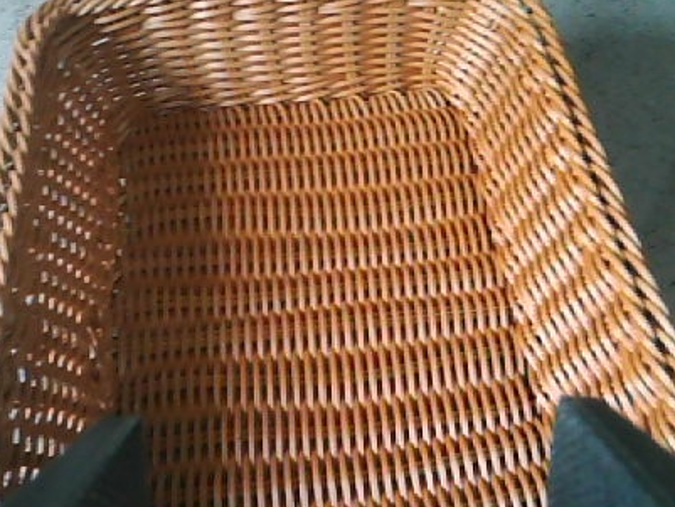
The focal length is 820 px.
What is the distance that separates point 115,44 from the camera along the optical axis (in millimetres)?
407

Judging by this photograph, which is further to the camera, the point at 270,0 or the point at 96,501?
the point at 270,0

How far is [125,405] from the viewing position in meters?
0.332

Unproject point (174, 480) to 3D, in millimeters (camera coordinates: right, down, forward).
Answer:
(-61, 85, 314)

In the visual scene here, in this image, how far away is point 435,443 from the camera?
12.55 inches

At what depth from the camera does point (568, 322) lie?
0.319 meters

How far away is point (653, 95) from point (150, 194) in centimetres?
27.1

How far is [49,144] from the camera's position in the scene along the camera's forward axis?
365 millimetres

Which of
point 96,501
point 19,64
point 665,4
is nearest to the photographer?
point 96,501

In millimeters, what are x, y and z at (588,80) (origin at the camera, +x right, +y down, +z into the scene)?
(138, -96, 451)

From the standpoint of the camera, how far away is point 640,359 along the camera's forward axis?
11.18 inches

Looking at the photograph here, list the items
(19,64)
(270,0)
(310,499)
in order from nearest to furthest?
(310,499) → (19,64) → (270,0)

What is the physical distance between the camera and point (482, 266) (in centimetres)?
36.6

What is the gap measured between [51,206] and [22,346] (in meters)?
0.071

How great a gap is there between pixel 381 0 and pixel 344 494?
23.7 cm

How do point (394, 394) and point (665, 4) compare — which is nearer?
point (394, 394)

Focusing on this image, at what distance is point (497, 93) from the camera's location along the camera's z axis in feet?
1.287

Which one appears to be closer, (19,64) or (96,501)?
(96,501)

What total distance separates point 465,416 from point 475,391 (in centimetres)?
1.2

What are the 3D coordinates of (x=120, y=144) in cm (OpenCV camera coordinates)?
(-10.7, -5.4, 41.4)

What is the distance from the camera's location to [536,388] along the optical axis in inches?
12.94

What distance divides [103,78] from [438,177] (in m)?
0.172

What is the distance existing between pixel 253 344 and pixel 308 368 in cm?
2.7
